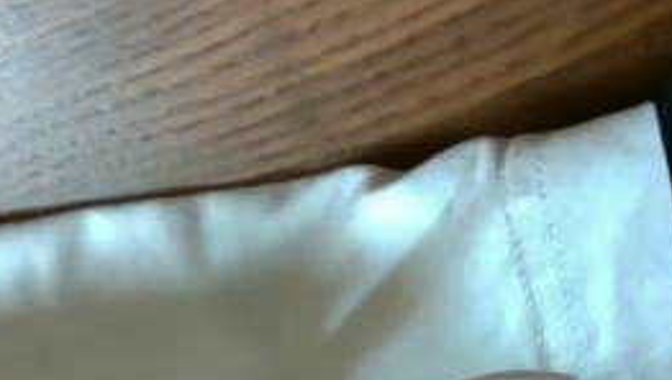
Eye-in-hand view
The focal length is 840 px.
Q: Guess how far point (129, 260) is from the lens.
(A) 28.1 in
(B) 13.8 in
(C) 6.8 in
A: C
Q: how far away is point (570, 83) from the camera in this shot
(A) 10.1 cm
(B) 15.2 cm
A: B
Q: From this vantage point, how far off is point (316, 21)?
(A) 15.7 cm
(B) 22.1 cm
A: A
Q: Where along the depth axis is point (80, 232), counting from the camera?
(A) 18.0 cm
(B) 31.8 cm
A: A
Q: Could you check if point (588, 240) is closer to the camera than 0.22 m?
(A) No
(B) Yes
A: B
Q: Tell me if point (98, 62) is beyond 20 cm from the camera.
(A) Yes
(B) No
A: B
